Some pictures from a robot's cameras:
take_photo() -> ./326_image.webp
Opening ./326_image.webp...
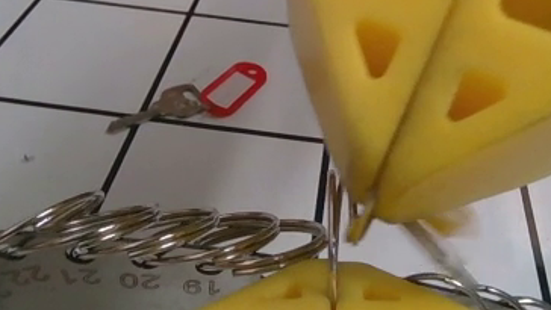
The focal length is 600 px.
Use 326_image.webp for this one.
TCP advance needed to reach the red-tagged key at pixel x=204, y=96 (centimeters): 22.2
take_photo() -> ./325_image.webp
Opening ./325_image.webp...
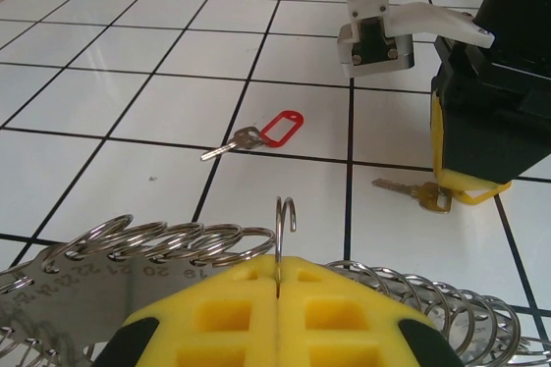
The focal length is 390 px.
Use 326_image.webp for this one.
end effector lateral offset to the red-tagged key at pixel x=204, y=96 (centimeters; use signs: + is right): -6.9
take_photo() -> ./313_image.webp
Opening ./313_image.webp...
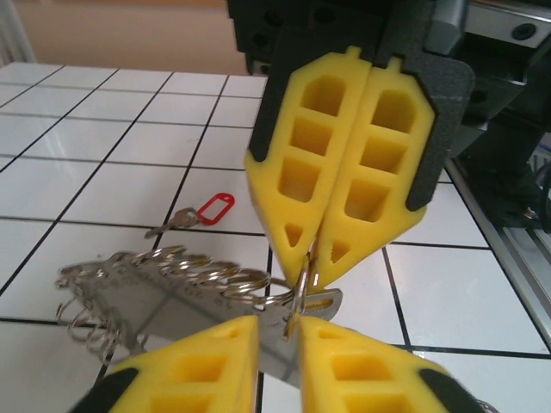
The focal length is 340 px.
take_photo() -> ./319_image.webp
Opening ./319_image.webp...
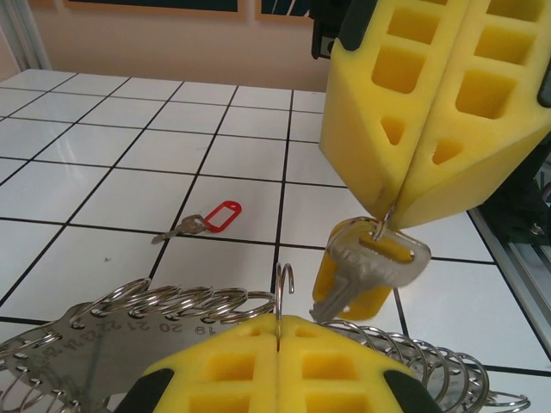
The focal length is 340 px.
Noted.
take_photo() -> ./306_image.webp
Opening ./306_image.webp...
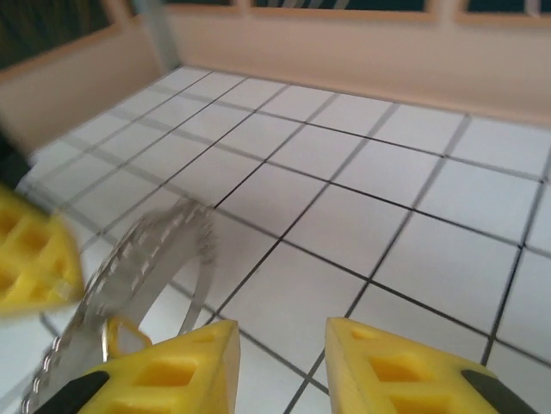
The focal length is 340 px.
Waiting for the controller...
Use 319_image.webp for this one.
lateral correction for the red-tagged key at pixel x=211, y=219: left
